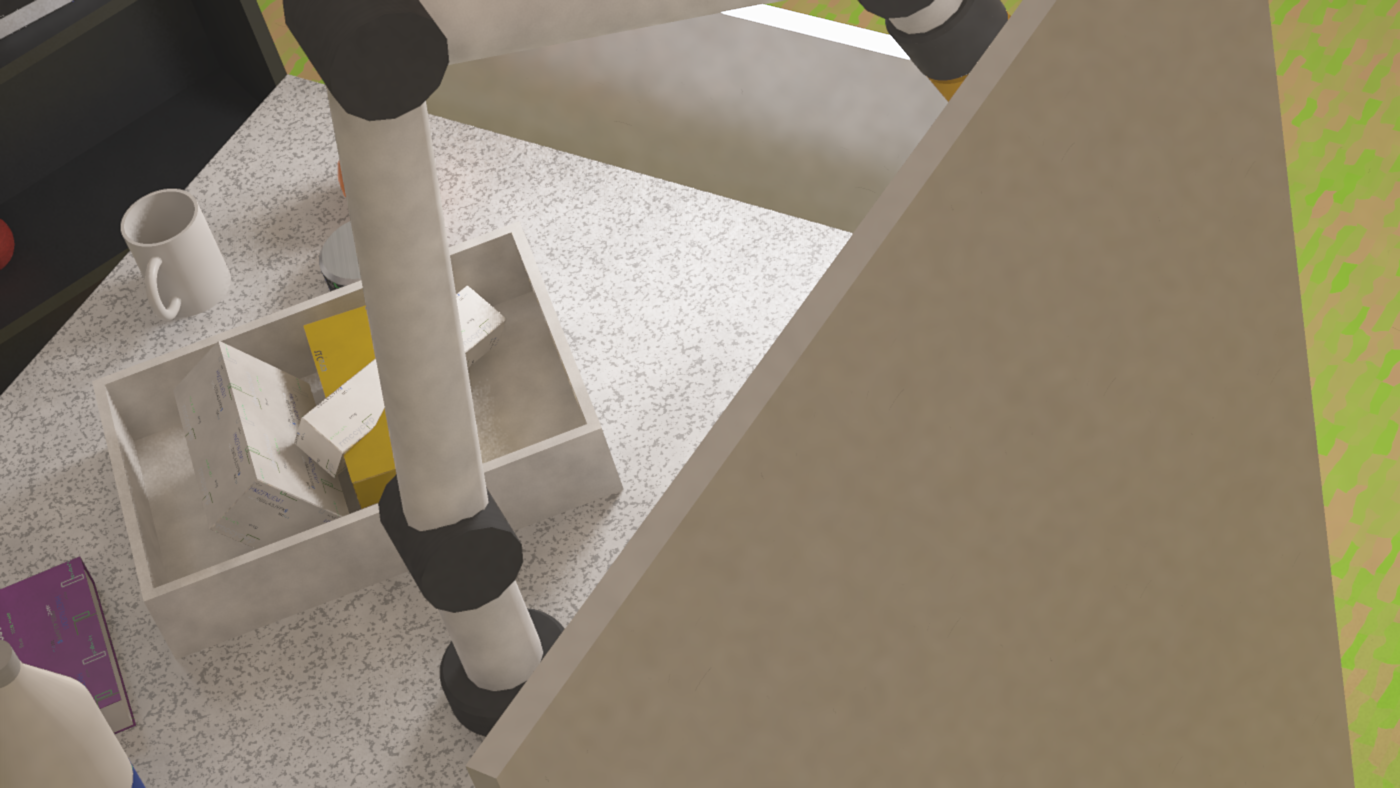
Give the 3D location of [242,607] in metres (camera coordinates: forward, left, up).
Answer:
(2.480, 0.360, -0.168)

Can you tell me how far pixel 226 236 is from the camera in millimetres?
2825

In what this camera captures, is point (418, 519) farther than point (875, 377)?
Yes

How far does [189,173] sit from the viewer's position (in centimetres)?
354.9

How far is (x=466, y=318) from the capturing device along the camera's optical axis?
260.3 centimetres

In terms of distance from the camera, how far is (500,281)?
2.670 metres

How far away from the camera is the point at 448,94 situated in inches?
117.26

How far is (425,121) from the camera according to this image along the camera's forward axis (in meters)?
2.009

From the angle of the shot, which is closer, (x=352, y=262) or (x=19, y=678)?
(x=19, y=678)

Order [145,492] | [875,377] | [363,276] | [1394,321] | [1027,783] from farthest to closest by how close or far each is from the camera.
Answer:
[1394,321], [145,492], [1027,783], [363,276], [875,377]

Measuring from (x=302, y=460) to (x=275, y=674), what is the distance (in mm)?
176

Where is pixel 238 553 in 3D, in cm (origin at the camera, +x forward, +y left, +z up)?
(255.6, 37.4, -12.9)

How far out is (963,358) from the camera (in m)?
1.941

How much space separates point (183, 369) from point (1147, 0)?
0.968m

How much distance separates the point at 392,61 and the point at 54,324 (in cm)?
187.8

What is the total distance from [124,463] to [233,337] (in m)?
0.146

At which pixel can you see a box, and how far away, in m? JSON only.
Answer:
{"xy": [253, 449], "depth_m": 2.476}

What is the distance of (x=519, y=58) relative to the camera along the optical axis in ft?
9.416
